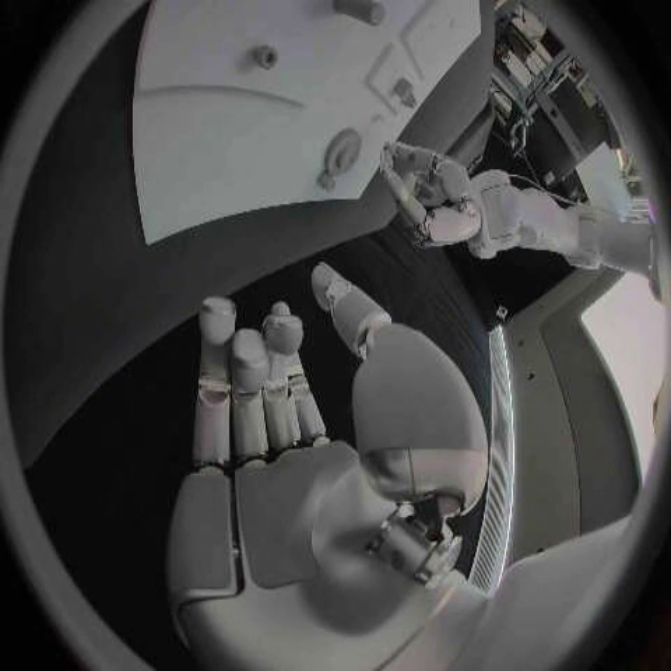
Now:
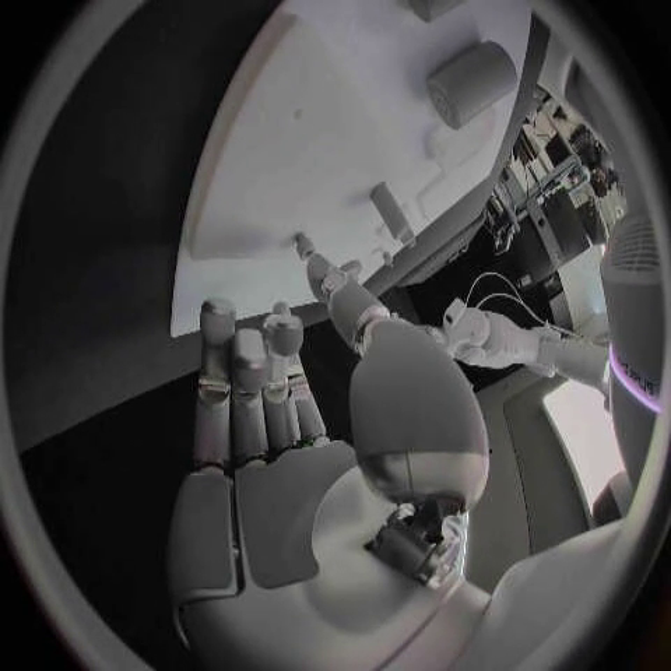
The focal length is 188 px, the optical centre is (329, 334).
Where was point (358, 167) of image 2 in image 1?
out of view
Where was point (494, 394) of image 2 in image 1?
[528, 319]
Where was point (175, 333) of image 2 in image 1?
[148, 234]
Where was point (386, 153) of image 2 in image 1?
out of view
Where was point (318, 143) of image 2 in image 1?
out of view
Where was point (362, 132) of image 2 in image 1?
out of view
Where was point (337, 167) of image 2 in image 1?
out of view
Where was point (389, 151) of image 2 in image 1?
out of view
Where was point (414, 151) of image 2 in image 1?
out of view
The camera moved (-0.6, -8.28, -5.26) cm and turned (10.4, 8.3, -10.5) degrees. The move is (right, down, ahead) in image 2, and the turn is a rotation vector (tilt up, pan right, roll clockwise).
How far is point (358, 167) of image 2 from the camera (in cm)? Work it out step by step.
Same point in image 1: out of view, so can't triangulate
Depth ≈ 11.1 cm
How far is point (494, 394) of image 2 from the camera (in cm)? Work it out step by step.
Same point in image 1: (528, 319)
Lens distortion: too large to triangulate
Depth ≈ 270.3 cm
